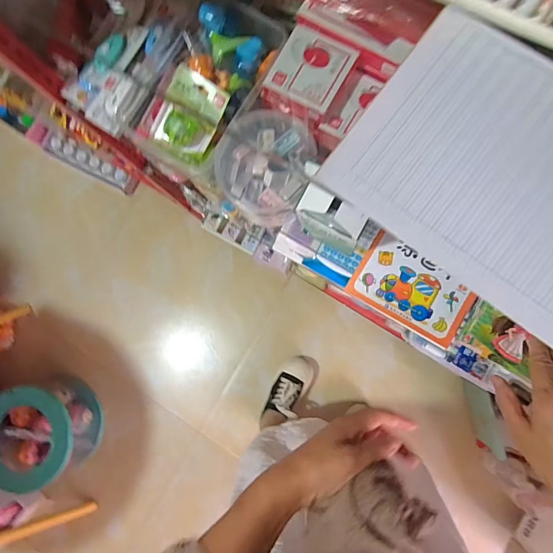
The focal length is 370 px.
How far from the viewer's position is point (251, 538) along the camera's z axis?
0.314 metres

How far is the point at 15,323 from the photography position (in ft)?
3.999

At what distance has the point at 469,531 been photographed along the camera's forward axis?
1.057m

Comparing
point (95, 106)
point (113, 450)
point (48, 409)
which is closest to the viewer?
point (95, 106)

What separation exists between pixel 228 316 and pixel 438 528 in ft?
2.509

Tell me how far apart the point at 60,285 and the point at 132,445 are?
577 mm

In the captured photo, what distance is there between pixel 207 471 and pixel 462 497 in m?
0.757

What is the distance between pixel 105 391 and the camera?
1195mm

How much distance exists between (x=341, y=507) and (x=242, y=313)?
87.6cm

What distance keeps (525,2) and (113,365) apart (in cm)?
129.2

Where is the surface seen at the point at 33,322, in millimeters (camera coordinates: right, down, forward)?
(-806, 152, 1224)

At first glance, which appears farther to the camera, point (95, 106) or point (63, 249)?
point (63, 249)

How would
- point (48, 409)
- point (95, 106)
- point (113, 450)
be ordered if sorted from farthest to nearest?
point (113, 450), point (48, 409), point (95, 106)

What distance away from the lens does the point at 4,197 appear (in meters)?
1.284

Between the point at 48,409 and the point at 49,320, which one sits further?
the point at 49,320

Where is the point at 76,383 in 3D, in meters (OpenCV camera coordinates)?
(-0.642, 0.343, 1.185)

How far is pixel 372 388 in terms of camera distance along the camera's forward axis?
110.6cm

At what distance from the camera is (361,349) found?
1111mm

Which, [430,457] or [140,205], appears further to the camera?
[140,205]

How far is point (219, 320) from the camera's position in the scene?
3.885ft

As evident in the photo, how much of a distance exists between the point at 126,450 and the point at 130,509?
0.182 metres

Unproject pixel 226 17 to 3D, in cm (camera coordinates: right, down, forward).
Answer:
(-6.4, -32.8, 46.8)

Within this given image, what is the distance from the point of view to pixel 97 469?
1.149 metres
